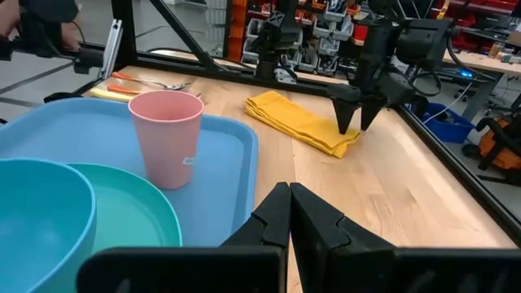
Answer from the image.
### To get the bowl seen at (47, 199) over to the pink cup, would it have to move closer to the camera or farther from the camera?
farther

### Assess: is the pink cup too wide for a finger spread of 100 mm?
No.

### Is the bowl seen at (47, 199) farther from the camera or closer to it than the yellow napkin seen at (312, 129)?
closer

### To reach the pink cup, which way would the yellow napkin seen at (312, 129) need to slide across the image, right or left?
left

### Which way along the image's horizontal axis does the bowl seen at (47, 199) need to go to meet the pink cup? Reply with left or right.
right

